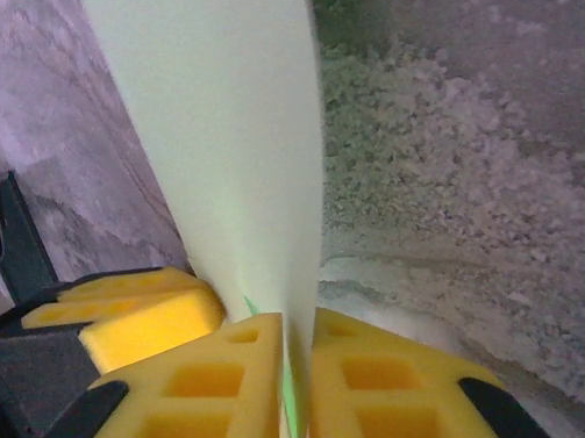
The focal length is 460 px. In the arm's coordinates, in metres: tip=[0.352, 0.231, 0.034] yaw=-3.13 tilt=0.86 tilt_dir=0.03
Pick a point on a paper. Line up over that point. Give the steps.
Paper: at (212, 55)
Where the gripper would land: (351, 291)
Error right in the picture ≈ -0.043 m
Error up in the picture ≈ 0.049 m
Picture right, in the arm's axes = (cos(yaw), sin(yaw)) = (cos(-3.13), sin(-3.13)) = (-1.000, -0.012)
Picture up, in the arm's axes = (-sin(yaw), cos(yaw)) = (0.012, -1.000)
Move = error right × picture right + error up × picture up = -0.043 × (-1.000, -0.012) + 0.049 × (0.012, -1.000) = (0.044, -0.048) m
Goal = tip + move = (0.352, 0.231) + (0.044, -0.048) = (0.396, 0.183) m
Distance to move = √(0.044² + (-0.048)²) = 0.065 m
Lined up before the move (within 0.02 m)? 0.065 ≥ 0.02, so no
